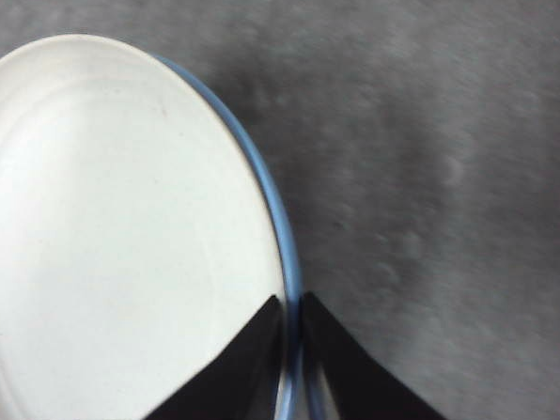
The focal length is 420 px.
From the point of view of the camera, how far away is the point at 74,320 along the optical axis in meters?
0.18

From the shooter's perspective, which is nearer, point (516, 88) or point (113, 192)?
point (113, 192)

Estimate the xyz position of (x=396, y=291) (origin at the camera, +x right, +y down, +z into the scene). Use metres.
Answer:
(0.058, 0.041, 0.211)

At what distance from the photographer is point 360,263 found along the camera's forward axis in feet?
0.72

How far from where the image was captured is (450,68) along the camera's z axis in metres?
0.23

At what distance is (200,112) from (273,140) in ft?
0.39

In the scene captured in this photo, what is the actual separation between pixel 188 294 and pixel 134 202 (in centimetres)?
4.2

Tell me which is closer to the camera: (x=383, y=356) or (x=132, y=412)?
(x=132, y=412)

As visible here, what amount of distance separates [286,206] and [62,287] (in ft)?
0.39

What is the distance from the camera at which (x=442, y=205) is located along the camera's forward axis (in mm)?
212

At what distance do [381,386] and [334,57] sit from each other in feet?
0.72

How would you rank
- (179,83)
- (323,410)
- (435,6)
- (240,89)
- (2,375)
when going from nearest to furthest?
(323,410), (179,83), (2,375), (435,6), (240,89)

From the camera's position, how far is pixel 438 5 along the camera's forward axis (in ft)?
0.78

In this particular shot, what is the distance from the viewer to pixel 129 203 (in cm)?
16.7

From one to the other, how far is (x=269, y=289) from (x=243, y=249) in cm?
1.6

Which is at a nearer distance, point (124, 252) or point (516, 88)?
point (124, 252)

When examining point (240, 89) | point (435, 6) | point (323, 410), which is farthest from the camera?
point (240, 89)

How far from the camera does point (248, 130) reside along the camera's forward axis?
27.0 centimetres

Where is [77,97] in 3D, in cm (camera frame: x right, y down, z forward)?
(-8.2, -4.6, 17.4)

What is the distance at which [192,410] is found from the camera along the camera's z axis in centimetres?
7.0

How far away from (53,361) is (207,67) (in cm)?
20.4

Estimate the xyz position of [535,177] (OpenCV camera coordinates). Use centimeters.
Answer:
(12.0, -1.6, 19.8)

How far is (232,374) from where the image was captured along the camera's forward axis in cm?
8.0
